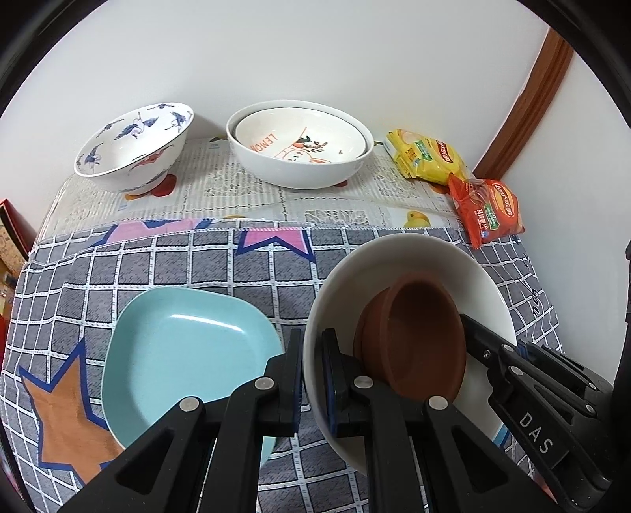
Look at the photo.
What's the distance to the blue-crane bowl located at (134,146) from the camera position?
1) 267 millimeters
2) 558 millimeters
1
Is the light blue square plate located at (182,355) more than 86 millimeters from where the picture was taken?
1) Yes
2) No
1
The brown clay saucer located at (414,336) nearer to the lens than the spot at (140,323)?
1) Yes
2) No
1
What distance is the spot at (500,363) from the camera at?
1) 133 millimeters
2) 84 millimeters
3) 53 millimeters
2
